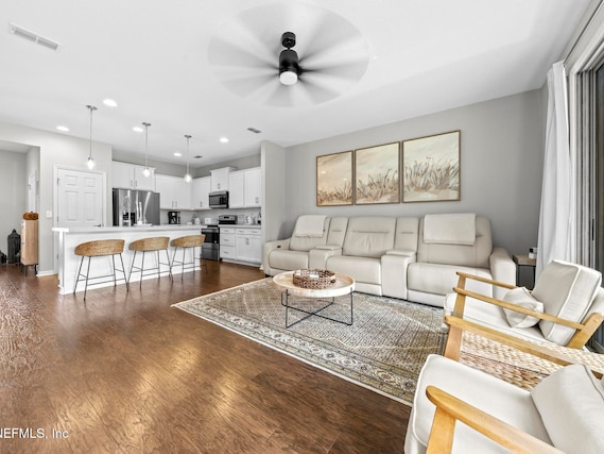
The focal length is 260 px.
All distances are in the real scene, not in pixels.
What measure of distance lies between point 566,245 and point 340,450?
2.53m

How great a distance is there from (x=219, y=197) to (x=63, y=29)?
446 centimetres

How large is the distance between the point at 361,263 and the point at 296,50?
2.56 metres

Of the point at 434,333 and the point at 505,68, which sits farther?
the point at 505,68

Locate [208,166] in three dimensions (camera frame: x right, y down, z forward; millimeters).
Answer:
(-2720, -1750, 7246)

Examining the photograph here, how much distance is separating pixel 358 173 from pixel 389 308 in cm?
251

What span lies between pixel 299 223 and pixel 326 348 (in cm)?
311

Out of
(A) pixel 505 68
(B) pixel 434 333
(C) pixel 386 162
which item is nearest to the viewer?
(B) pixel 434 333

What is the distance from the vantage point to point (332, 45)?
199 centimetres

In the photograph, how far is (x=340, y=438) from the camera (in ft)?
4.08

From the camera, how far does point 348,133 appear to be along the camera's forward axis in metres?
4.75

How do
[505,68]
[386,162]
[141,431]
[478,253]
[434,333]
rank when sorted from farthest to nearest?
[386,162] > [478,253] > [505,68] > [434,333] > [141,431]

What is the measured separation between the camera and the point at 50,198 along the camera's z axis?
444cm

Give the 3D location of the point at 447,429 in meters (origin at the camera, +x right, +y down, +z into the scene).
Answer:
(0.40, 0.56, 0.73)

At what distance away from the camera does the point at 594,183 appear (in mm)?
2242

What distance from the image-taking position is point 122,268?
398 cm

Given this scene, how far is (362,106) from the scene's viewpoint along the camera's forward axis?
3641 mm

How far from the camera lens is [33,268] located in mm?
4954

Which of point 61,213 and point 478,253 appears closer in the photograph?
point 478,253

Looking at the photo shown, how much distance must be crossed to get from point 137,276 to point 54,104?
8.91 feet

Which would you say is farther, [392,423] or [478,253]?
[478,253]

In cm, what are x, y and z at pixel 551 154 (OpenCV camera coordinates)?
(233, -68, 251)

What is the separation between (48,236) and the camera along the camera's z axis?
4.50 meters
